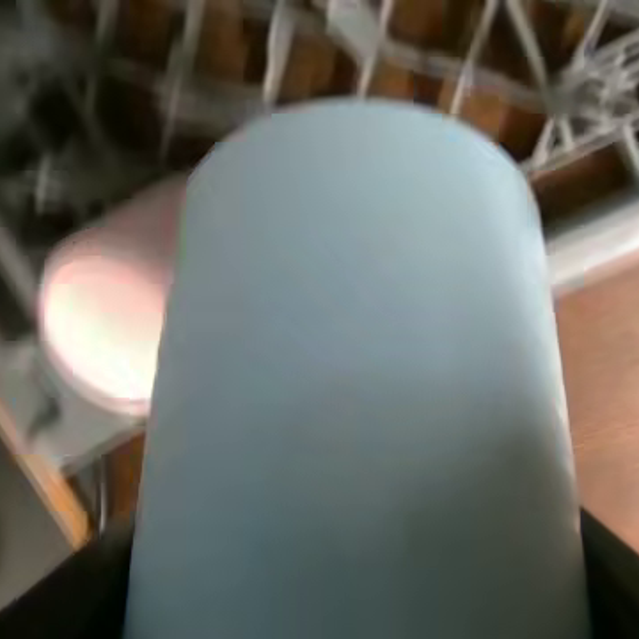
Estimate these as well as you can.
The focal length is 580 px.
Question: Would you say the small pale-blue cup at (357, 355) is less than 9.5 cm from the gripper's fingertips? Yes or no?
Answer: yes

